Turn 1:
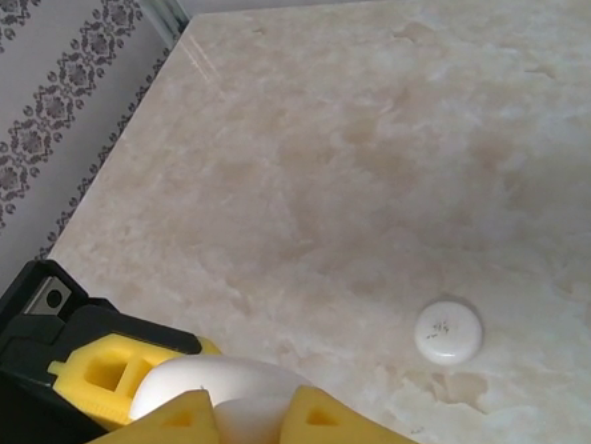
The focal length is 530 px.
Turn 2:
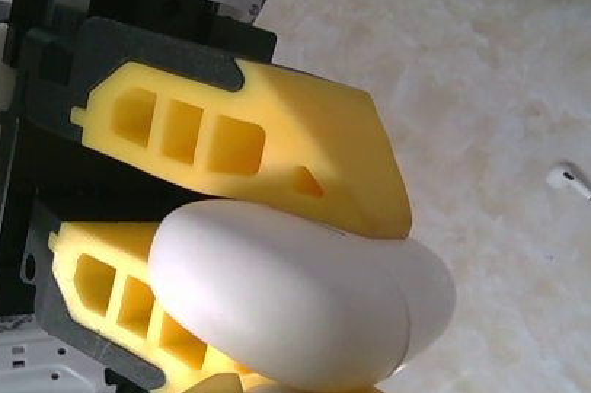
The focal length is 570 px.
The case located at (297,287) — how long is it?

approx. 0.046 metres

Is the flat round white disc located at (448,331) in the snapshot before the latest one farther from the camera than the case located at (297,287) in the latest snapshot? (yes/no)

yes

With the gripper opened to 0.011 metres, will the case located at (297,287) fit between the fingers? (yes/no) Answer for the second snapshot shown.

no

